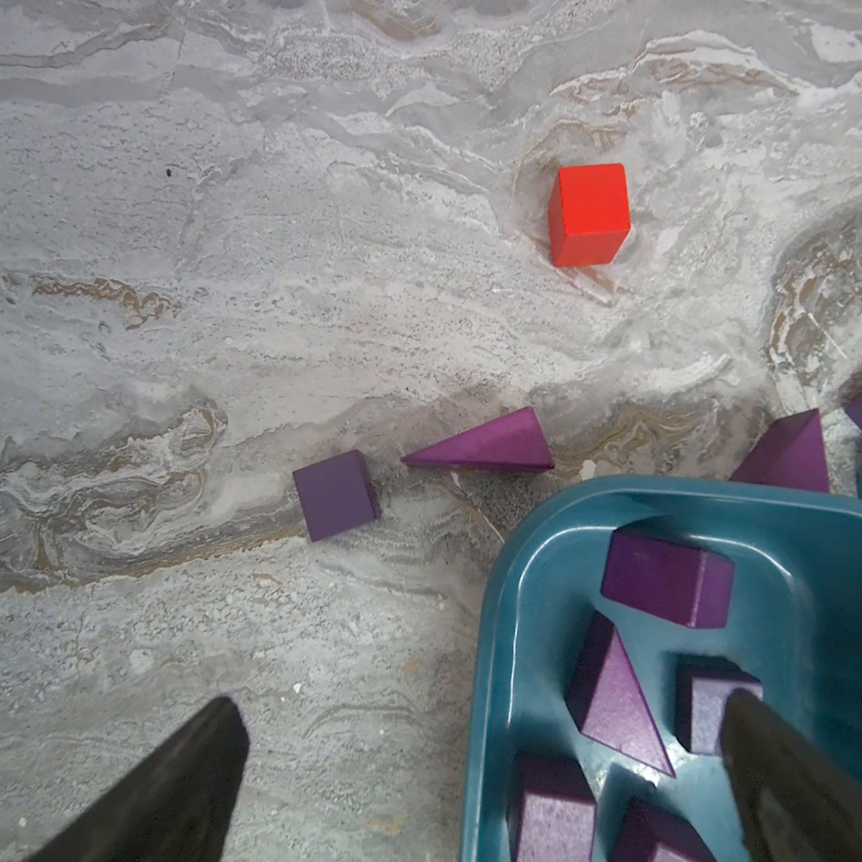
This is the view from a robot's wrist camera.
The gap between the jaw tips and the small purple cube at x=338, y=501 is about 128 millimeters.
Taken left-right from the claw, the teal storage bin at x=850, y=620 is located 149 millimeters to the right.
In the pointing direction, the distance still to close between the jaws and the teal storage bin at x=850, y=620 is 81 millimeters.
